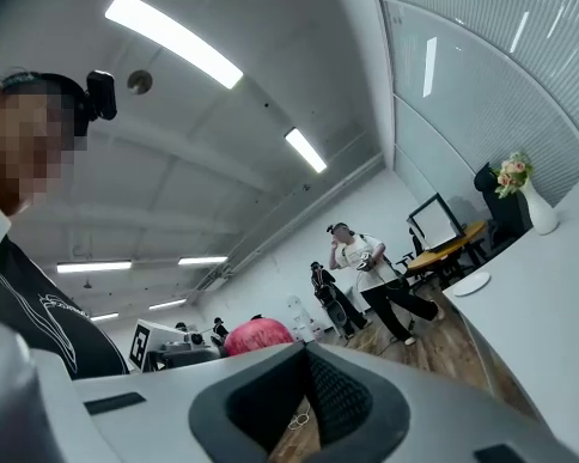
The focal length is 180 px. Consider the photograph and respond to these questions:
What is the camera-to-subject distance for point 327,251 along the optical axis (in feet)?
14.333

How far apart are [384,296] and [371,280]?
263 millimetres

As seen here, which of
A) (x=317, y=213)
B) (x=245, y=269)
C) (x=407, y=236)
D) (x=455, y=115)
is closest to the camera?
(x=455, y=115)

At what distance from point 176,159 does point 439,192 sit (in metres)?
4.170

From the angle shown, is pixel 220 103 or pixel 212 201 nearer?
pixel 220 103

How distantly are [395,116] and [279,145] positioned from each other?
2.210 m

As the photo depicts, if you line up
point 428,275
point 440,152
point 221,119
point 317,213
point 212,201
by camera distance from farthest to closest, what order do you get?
point 317,213 → point 212,201 → point 428,275 → point 221,119 → point 440,152

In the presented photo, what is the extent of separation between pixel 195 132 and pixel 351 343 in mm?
4295

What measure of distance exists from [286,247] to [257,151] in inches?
101.21

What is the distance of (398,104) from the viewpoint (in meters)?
1.731

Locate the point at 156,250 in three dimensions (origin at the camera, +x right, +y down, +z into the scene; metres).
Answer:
(-3.457, 0.401, 4.189)

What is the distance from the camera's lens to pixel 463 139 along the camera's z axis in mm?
1097

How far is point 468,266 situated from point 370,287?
1.840 metres

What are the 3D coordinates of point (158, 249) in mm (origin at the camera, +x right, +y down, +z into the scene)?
(-3393, 373, 4211)

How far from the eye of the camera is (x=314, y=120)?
328.6 cm

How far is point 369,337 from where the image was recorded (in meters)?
2.392

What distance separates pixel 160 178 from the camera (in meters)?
2.936

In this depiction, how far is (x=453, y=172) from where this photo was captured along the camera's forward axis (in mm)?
1530

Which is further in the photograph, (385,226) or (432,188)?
(385,226)

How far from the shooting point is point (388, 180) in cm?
379.6

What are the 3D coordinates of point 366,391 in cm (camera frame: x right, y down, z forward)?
(2.9, 6.2, 5.0)

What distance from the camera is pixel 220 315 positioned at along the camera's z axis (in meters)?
6.089

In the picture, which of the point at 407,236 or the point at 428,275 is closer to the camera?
the point at 428,275
